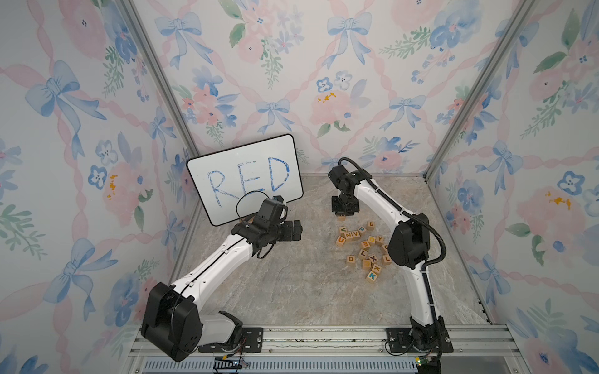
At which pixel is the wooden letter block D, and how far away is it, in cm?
(350, 258), 91.5 cm
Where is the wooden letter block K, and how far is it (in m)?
(372, 276), 0.872 m
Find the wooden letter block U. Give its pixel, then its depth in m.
(340, 241), 0.961 m
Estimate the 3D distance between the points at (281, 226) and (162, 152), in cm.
57.6
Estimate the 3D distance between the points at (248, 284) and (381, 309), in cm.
49.2
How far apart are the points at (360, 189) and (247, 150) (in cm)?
45.6
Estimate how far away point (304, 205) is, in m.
1.118
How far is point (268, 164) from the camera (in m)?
0.953
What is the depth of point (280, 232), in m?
0.711
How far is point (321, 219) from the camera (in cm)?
106.6
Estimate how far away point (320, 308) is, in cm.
82.5
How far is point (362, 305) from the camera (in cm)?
83.3
